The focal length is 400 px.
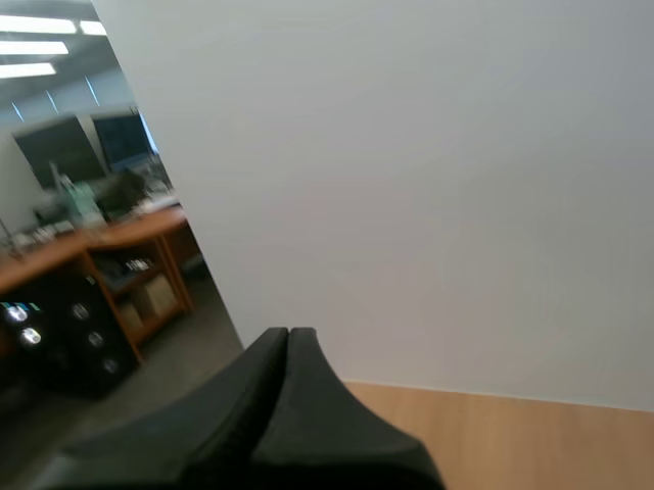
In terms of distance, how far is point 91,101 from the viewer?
3.199m

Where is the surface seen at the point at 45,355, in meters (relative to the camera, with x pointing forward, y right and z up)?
(2.082, -1.529, -0.592)

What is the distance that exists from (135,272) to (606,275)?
2429 mm

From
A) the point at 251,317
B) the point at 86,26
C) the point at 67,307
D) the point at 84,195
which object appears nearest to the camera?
the point at 251,317

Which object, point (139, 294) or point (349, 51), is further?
point (139, 294)

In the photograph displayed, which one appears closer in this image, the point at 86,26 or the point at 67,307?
the point at 67,307

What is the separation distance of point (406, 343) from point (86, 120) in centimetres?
278.1

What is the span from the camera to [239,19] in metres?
0.403

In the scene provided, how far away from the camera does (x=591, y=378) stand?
44.3 centimetres

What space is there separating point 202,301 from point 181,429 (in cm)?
292.2

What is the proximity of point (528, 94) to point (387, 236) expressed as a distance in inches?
7.86

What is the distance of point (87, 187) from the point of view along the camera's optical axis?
237.2 centimetres

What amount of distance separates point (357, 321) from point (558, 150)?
310 millimetres

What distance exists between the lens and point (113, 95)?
323.3cm

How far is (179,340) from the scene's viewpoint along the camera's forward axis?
238.0 cm

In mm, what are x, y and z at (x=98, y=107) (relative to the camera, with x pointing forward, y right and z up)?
(3210, -1922, 1116)

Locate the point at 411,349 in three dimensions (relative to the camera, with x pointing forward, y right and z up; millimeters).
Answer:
(521, 101, -138)

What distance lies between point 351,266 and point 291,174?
5.31 inches

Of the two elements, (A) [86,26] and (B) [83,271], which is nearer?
(B) [83,271]

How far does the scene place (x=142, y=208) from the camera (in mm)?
2335

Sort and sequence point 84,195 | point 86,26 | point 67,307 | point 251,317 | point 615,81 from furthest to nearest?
point 86,26 → point 84,195 → point 67,307 → point 251,317 → point 615,81

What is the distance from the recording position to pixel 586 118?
0.337m

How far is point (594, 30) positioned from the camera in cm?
30.9
